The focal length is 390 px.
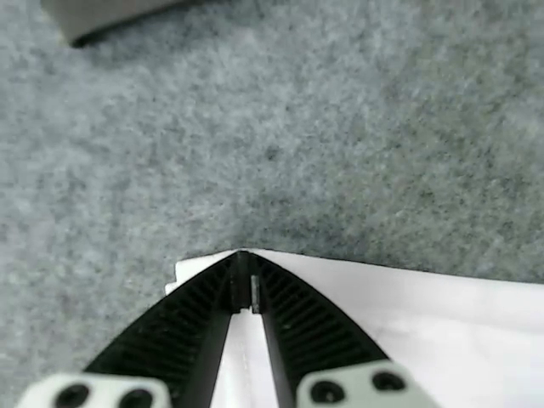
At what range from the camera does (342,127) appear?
0.111 meters

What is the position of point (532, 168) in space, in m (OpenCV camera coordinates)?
(0.081, -0.009, 0.116)

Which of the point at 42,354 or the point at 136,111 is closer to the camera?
the point at 136,111

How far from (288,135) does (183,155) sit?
0.031m

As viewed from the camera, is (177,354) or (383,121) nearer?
(177,354)

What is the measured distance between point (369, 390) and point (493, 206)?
77 millimetres

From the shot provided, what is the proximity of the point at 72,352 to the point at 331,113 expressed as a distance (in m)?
0.112

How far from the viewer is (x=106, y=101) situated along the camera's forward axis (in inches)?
4.19

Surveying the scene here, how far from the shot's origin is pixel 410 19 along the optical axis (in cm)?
10.3

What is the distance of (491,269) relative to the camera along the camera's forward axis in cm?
12.4

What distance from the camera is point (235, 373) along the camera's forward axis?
0.127 meters

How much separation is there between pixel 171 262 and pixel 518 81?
11.4 centimetres

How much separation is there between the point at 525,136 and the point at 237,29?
0.088 metres

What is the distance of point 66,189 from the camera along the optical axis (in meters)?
0.113

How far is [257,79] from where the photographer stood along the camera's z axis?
10.6 centimetres

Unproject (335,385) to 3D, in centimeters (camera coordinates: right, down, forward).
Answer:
(1.4, 3.5, 7.3)

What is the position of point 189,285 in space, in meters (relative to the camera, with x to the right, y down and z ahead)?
(-0.020, 0.023, 0.105)

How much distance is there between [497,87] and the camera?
10.9cm

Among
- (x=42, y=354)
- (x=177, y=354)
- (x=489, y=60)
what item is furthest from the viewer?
(x=42, y=354)

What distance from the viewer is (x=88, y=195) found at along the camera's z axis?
4.48 inches

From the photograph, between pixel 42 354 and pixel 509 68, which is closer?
pixel 509 68

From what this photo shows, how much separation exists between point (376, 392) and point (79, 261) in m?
0.092

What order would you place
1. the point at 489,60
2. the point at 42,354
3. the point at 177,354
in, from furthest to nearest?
1. the point at 42,354
2. the point at 489,60
3. the point at 177,354
